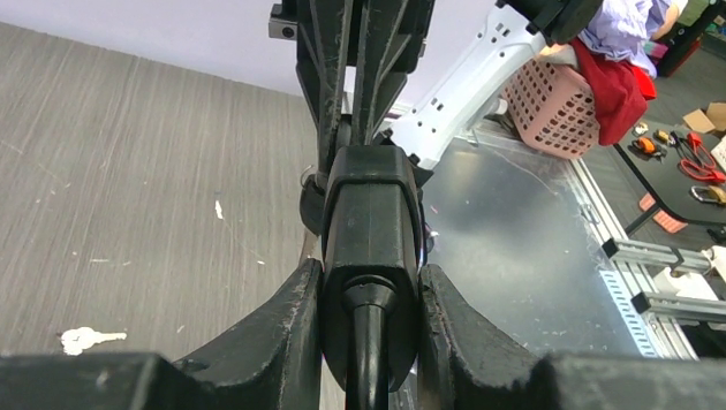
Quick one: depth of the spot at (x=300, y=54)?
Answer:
about 24.5 cm
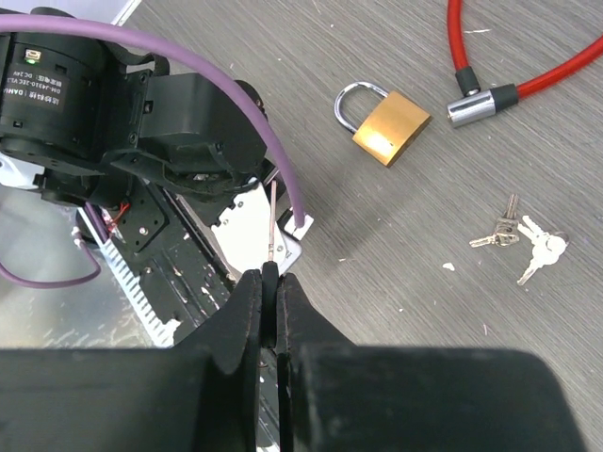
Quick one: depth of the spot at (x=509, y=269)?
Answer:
about 38.4 cm
